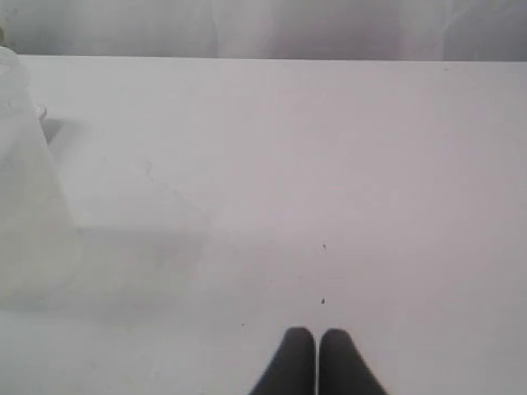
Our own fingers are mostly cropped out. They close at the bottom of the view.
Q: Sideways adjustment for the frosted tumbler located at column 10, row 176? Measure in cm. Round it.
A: left 17 centimetres
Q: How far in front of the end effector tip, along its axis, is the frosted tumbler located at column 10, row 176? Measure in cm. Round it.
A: 20 centimetres
